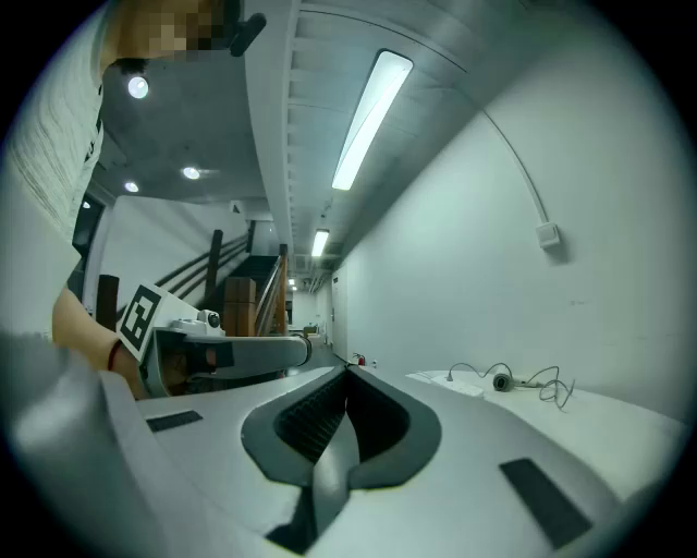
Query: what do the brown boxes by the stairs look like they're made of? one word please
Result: cardboard
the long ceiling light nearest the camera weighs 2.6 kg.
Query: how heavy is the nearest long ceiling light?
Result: it weighs 2.6 kg.
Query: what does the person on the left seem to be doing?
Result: they seem to be holding a handheld gripper device with a square black-and-white marker on it.
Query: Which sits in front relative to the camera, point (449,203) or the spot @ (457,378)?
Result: the spot @ (457,378)
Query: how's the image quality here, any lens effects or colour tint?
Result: fisheye distortion with a greenish tint
